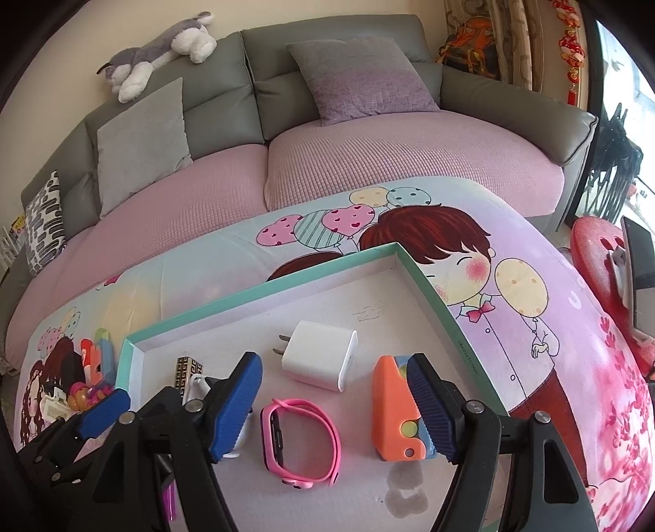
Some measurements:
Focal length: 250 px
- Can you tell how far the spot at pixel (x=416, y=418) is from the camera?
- 5.1in
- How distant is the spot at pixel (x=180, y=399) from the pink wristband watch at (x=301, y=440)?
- 3.4in
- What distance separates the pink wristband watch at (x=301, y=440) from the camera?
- 5.9in
